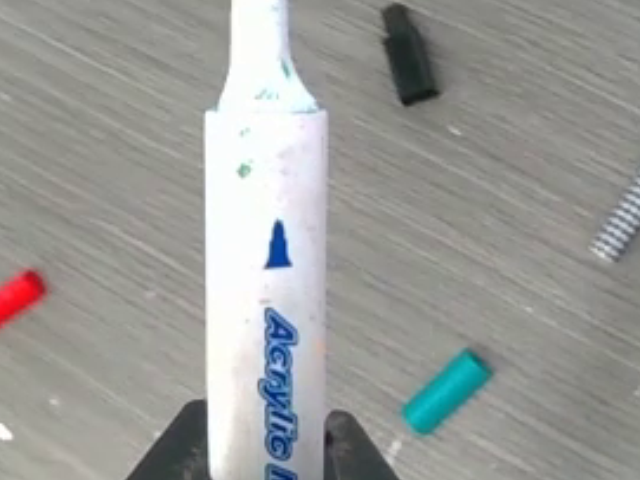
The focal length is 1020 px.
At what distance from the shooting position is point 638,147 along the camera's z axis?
333mm

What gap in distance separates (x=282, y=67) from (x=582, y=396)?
248 millimetres

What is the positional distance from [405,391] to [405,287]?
35 mm

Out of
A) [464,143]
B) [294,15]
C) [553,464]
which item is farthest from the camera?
[294,15]

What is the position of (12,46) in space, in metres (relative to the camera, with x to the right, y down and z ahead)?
(-0.122, -0.076, 0.405)

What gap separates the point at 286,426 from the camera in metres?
0.11

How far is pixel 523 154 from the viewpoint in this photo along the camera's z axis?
0.34 meters

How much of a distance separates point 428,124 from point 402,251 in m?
0.04

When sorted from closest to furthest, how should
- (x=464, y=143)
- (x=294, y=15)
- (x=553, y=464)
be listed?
1. (x=553, y=464)
2. (x=464, y=143)
3. (x=294, y=15)

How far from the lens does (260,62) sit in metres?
0.10

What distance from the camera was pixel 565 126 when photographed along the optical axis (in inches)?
13.40

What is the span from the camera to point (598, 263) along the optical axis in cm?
33.1

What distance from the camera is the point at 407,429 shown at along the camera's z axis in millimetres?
340

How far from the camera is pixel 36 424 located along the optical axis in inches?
14.92

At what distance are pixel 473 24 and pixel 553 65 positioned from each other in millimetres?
31

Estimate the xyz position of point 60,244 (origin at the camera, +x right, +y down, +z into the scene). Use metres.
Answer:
(-0.099, 0.002, 0.387)

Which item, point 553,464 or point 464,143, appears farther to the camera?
point 464,143

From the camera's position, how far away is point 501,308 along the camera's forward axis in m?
0.34

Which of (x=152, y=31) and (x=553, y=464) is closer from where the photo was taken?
(x=553, y=464)

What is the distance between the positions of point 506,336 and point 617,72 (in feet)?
0.30

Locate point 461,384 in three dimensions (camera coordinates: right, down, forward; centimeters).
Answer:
(4.6, 4.7, 33.0)

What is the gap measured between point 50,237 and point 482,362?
0.559 ft
